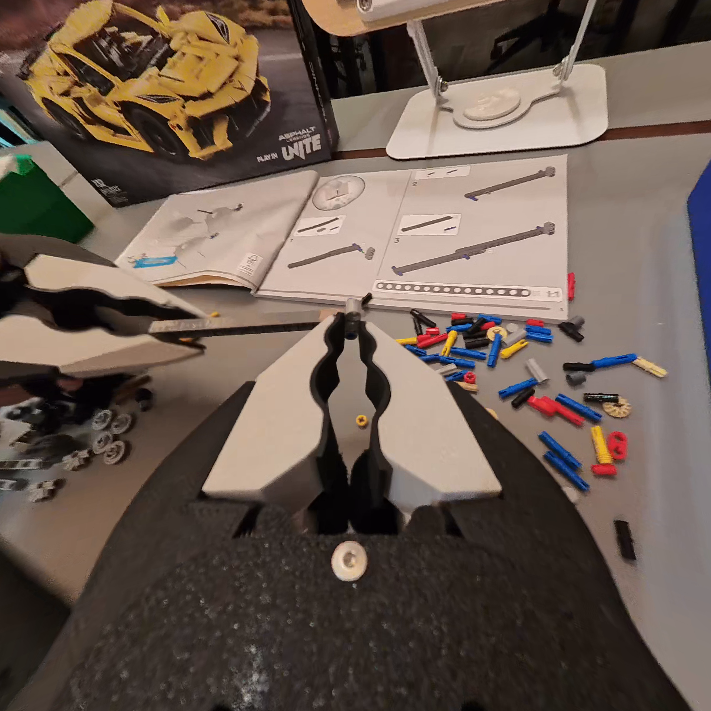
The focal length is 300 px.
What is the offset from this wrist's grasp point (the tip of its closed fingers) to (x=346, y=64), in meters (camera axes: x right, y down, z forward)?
(-0.051, -1.578, 1.480)

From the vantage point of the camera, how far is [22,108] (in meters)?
0.378

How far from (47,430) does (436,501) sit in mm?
364

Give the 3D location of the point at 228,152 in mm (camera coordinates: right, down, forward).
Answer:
(-171, -273, 401)

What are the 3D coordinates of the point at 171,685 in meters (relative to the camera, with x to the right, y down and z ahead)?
(-0.023, 0.042, 0.038)

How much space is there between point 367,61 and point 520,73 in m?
2.152

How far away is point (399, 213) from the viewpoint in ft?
1.001

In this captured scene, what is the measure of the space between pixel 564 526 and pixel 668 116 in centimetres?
43.0

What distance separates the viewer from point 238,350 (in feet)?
0.893

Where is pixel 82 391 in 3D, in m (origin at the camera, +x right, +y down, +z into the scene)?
(-0.248, 0.033, 0.272)

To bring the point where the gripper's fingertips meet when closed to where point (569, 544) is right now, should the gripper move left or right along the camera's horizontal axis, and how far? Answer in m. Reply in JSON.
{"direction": "right", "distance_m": 0.040}

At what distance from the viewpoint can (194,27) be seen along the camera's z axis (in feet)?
0.991

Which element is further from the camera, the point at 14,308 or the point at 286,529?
the point at 14,308

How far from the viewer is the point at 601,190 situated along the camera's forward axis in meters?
0.259

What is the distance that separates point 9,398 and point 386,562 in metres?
0.298

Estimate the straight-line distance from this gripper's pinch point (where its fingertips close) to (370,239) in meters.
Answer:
0.176

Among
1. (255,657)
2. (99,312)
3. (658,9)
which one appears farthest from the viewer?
(658,9)

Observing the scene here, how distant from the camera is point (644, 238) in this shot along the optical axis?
0.227 m

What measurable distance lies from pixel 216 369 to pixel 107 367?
4.34 inches

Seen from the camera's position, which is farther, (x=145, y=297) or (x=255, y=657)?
(x=145, y=297)

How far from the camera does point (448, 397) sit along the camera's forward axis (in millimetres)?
89

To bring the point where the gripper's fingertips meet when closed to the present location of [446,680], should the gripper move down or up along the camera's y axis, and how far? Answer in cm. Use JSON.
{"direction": "down", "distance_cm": 5.7}

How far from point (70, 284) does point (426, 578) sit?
0.221m

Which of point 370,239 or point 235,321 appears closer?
point 235,321

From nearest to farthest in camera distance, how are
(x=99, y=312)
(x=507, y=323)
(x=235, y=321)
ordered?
(x=235, y=321) → (x=99, y=312) → (x=507, y=323)

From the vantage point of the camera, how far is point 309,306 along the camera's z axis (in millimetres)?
280

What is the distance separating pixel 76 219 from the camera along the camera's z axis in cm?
45.7
